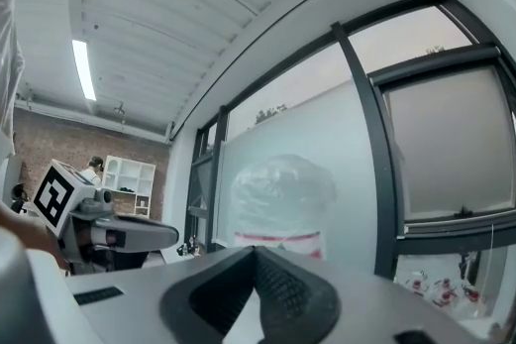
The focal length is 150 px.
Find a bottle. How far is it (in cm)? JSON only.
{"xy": [280, 200], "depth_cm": 29.3}
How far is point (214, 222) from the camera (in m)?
1.673
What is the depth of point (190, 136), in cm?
257.3
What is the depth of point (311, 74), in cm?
105.3
